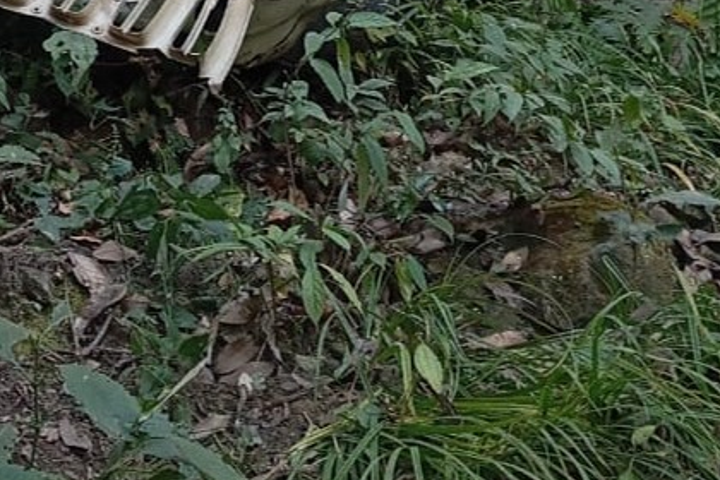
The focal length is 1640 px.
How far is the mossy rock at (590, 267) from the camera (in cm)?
341.8
